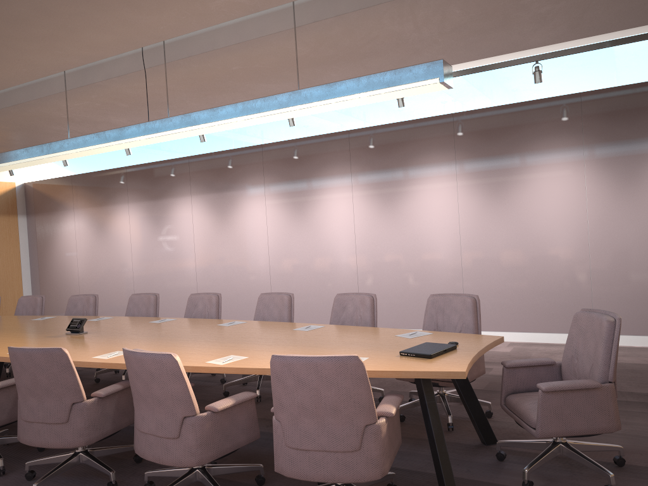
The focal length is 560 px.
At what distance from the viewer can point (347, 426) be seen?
2.70 m

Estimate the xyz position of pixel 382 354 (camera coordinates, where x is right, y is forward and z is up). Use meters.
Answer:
(0.37, 3.55, -0.70)

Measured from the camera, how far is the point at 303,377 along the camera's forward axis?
106 inches

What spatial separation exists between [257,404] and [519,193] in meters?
4.20

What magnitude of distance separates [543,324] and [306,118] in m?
4.69

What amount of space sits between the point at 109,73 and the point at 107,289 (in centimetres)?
658

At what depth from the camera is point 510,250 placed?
719 cm

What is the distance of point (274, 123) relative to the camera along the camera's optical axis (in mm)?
9251

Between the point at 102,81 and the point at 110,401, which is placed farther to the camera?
the point at 102,81

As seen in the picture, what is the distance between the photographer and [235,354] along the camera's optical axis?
12.5ft

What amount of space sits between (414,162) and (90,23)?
4830 millimetres

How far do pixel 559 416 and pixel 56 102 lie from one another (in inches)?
219

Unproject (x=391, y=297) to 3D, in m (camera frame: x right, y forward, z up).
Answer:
(0.96, 8.02, -0.77)

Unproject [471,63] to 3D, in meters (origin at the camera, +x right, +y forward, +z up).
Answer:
(1.96, 7.48, 2.39)

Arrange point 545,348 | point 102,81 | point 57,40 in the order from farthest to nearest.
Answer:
point 545,348, point 102,81, point 57,40

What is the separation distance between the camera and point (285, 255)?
887 cm

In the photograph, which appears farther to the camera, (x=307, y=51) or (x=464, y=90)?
(x=464, y=90)

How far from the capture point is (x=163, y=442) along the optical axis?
3.06 metres

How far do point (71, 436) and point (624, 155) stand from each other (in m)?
6.31

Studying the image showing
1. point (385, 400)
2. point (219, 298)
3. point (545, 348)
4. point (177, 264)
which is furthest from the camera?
point (177, 264)

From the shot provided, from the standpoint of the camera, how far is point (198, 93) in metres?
5.93

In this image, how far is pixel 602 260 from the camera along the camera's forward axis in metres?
6.69

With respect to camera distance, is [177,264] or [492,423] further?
[177,264]
